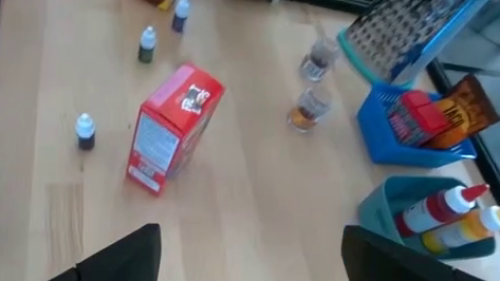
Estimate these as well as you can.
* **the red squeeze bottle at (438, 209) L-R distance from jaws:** right 0.235 meters
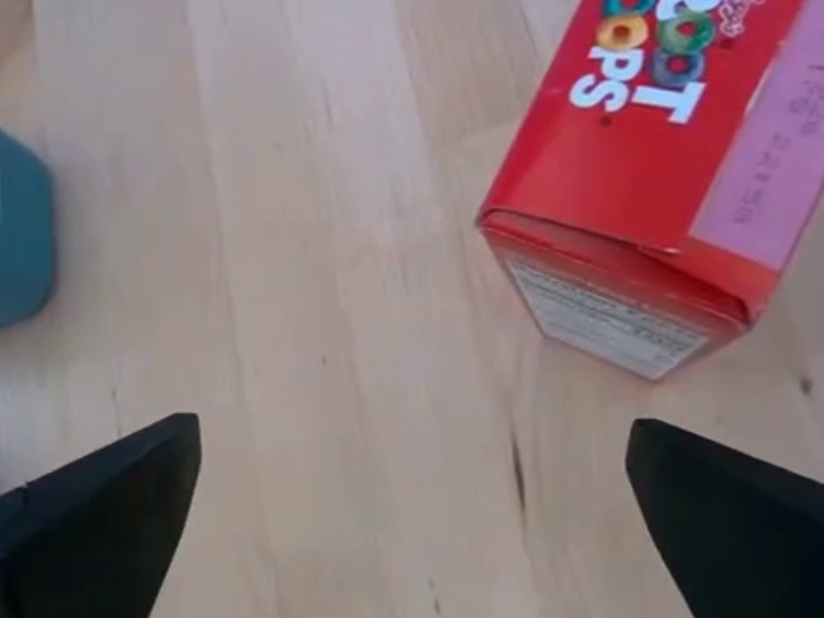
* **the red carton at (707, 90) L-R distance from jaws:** right 0.039 meters
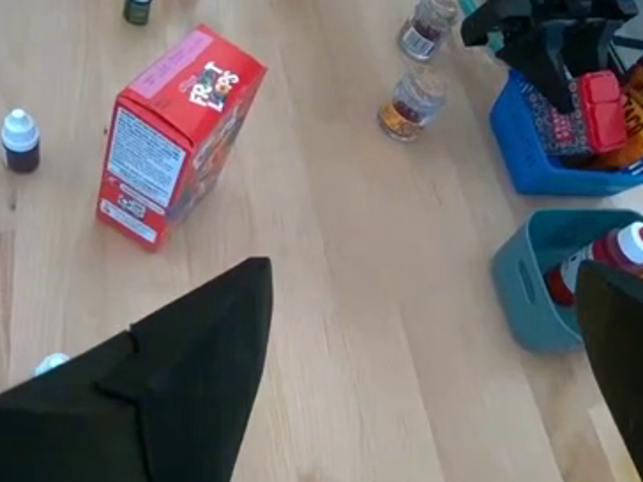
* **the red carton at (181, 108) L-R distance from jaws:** left 0.103 meters
